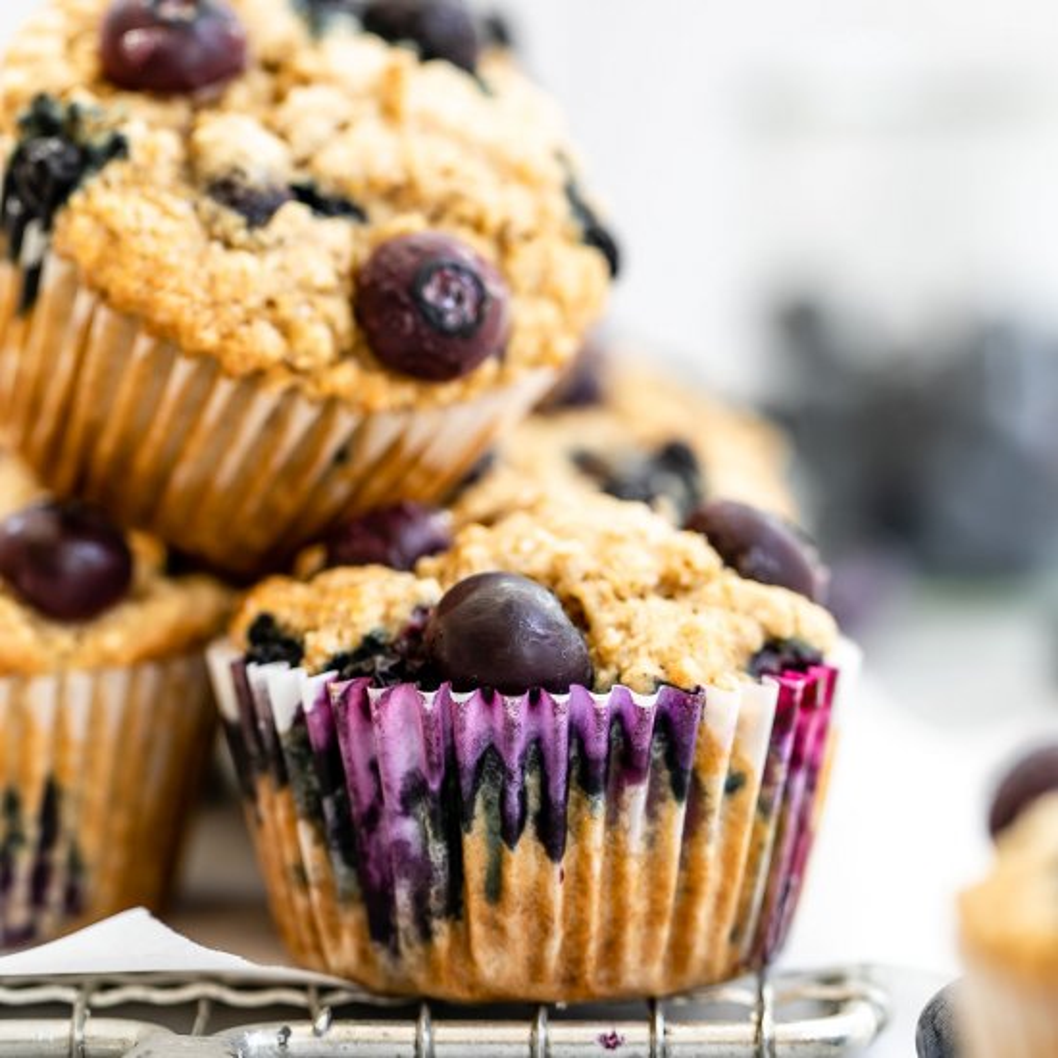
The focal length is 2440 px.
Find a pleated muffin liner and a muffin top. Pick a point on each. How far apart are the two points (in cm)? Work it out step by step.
Pleated muffin liner: at (528, 828), depth ≈ 25.9 cm
Muffin top: at (556, 562), depth ≈ 27.2 cm
Difference in the image plane ≈ 2.8 cm
Depth difference = 27.2 − 25.9 = 1.3 cm
Total distance = √(difference in the image plane² + depth difference²) = √(2.8² + 1.3²) = 3.1 cm
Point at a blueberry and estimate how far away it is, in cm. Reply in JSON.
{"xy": [506, 637], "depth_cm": 25.1}
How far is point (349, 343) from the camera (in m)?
0.28
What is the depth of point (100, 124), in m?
0.28
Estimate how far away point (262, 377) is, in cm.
27.8
